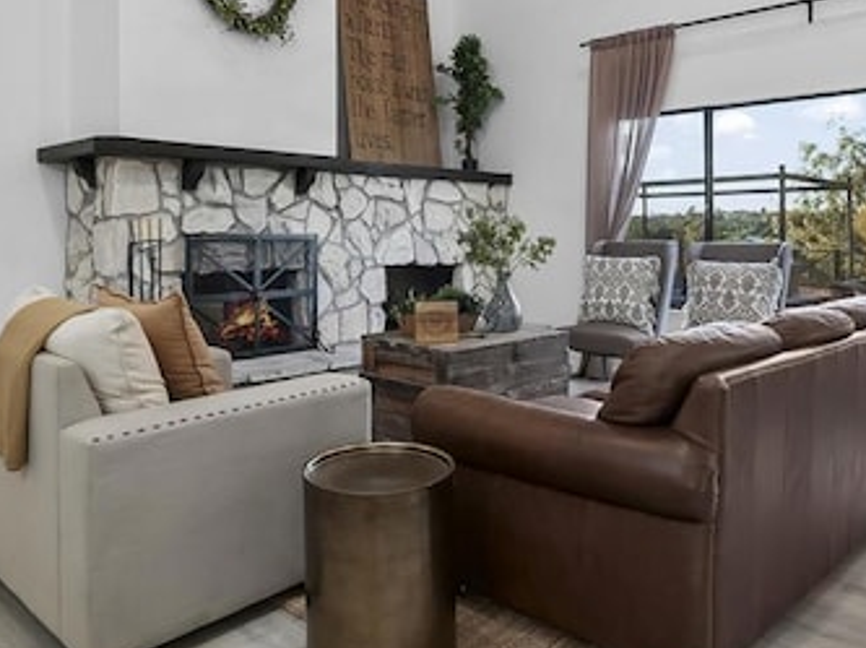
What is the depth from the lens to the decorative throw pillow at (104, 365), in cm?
208.4
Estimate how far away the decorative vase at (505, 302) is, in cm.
396.3
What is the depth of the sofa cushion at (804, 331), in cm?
236.3
